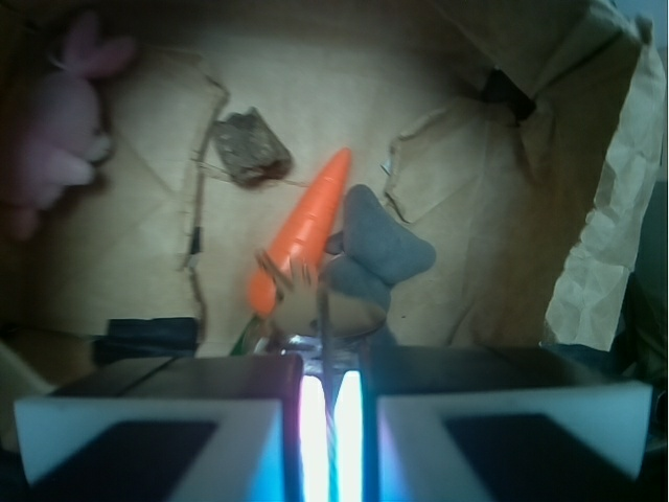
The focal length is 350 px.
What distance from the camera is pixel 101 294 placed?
0.179 metres

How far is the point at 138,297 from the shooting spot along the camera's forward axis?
0.598ft

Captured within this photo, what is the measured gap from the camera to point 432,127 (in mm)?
191

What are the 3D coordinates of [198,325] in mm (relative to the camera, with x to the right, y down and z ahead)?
(-67, 39, 190)

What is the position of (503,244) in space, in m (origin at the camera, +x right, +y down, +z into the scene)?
(0.107, -0.007, 0.195)

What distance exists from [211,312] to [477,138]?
17.9cm

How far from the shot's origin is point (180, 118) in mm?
169

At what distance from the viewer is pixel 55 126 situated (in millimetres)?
137

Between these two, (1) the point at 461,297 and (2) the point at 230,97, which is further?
(1) the point at 461,297

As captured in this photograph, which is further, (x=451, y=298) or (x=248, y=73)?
(x=451, y=298)

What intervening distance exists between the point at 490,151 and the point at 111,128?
20.3 cm

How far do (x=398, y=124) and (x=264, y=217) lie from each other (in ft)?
0.296

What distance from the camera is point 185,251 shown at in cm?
18.2

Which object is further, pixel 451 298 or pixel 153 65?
pixel 451 298

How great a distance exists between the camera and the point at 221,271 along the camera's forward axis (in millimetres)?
188

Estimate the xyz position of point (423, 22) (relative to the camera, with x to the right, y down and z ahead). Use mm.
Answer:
(55, -121, 170)

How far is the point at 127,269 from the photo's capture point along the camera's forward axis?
7.03 inches

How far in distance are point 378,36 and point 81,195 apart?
173 millimetres

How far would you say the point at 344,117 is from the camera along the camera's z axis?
0.186m

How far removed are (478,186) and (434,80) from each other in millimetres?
65
